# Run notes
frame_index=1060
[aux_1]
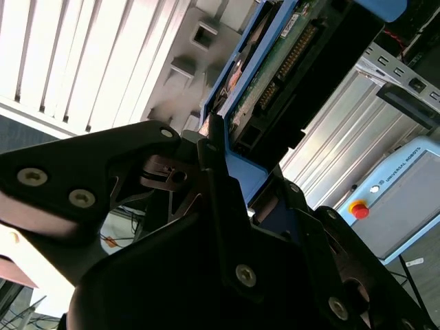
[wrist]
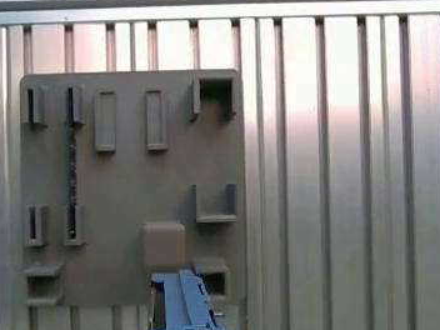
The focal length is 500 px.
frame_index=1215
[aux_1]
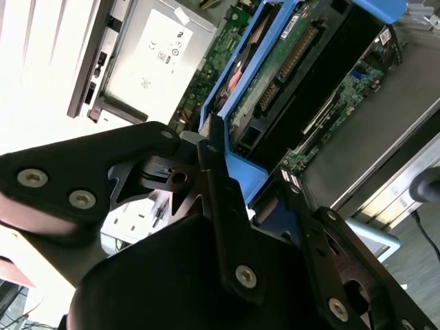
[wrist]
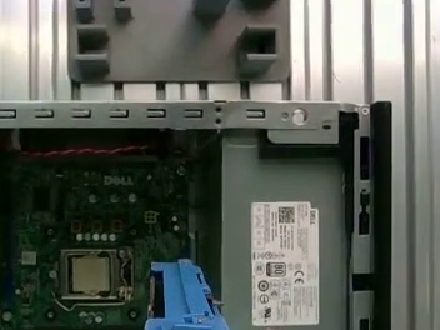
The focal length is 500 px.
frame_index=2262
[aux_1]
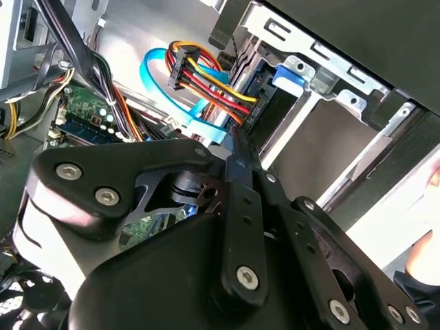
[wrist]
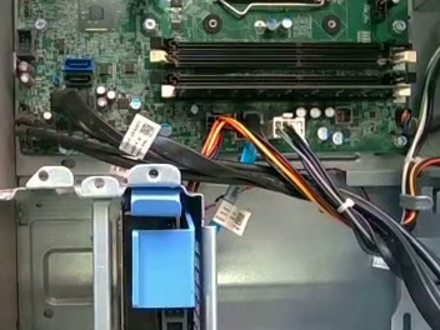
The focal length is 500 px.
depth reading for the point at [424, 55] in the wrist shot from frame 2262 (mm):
345
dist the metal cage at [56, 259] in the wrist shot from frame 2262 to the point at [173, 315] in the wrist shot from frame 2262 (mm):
163
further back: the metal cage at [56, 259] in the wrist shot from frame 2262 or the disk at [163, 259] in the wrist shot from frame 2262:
metal cage
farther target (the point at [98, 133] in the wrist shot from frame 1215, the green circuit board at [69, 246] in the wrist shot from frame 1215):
green circuit board at [69, 246] in the wrist shot from frame 1215
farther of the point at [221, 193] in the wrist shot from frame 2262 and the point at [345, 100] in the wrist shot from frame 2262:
point at [345, 100] in the wrist shot from frame 2262
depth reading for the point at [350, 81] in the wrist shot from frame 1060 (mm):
489
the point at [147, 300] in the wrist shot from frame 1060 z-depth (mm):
450
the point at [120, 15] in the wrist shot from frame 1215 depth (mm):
448
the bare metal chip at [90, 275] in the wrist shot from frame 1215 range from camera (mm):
427
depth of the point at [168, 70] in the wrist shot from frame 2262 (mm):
297
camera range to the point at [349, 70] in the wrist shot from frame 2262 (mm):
319
